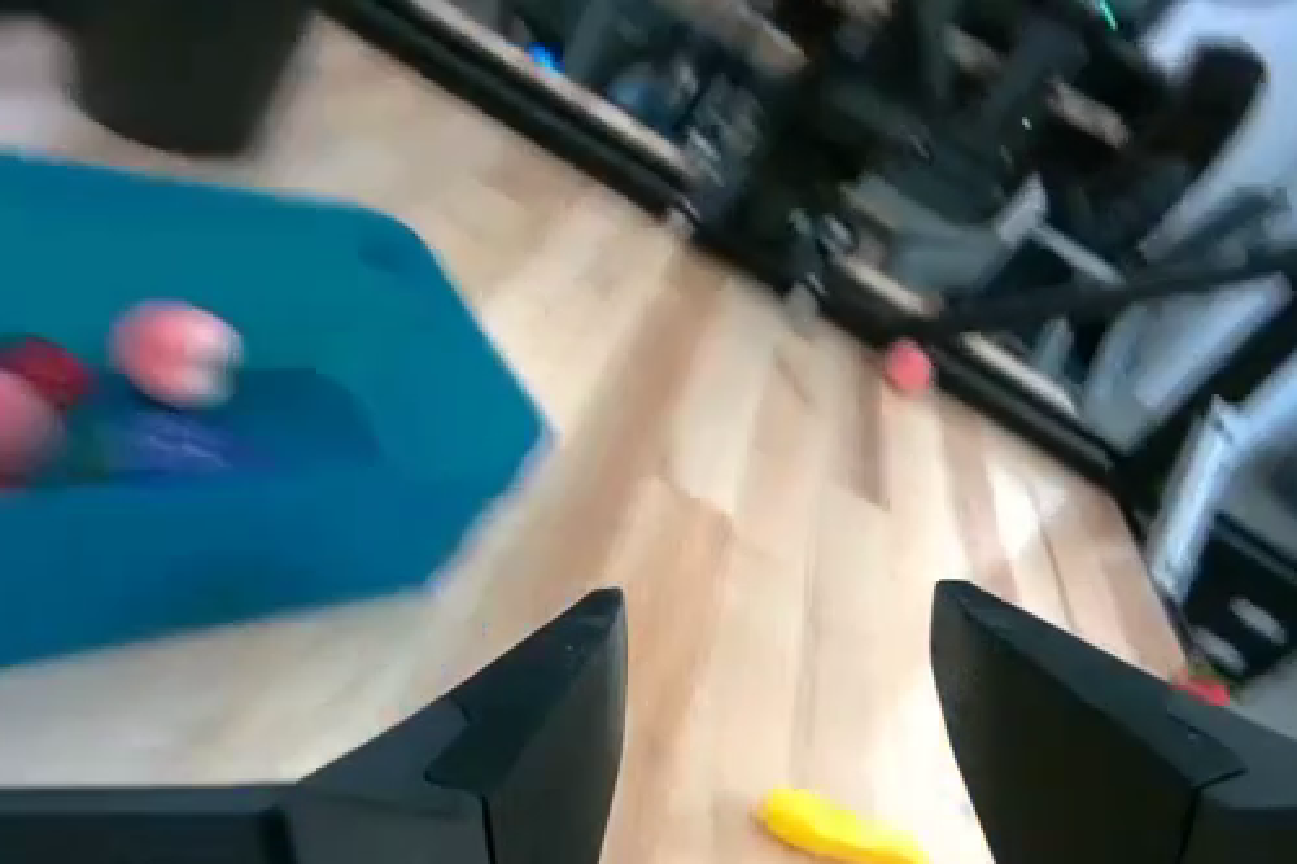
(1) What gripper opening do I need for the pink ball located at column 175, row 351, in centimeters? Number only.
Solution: 3.8
